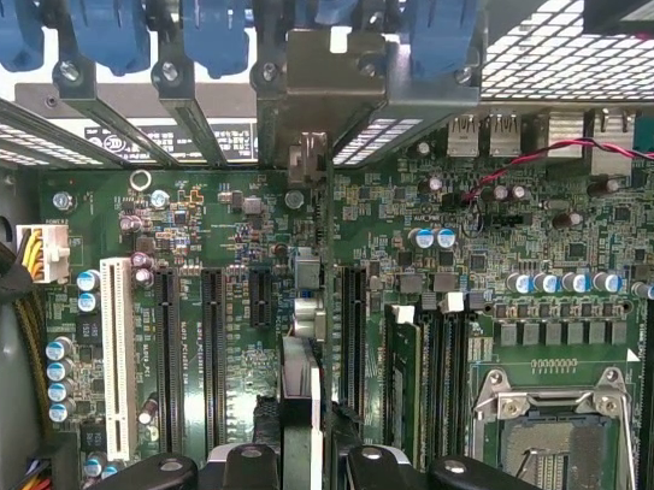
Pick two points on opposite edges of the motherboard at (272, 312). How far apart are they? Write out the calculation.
True size ~ 27.4 cm
Edges: (48, 296), (645, 340)
Size in the image = sqrt((645 - 48)**2 + (340 - 296)**2) = 599 px
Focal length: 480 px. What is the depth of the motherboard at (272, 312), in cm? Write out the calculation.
Distance from the camera = focal length * true size / size in the image = 480 * 27.4 / 599 = 22.0 cm
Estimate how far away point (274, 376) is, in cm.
21.3
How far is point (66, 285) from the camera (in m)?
0.206
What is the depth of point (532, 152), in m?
0.193
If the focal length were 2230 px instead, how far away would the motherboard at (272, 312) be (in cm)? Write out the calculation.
Distance from the camera = focal length * true size / size in the image = 2230 * 27.4 / 599 = 102.0 cm
